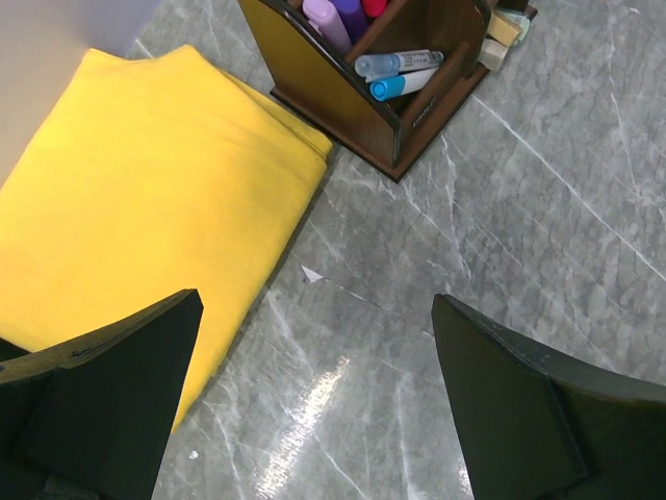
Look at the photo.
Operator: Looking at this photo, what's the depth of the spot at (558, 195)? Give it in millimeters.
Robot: roughly 334 mm
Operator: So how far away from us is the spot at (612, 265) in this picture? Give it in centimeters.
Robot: roughly 31.9 cm
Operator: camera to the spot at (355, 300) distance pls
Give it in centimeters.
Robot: roughly 34.0 cm
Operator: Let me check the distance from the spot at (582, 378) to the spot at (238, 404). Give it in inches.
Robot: roughly 12.1 in
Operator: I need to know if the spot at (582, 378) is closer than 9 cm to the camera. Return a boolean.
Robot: true
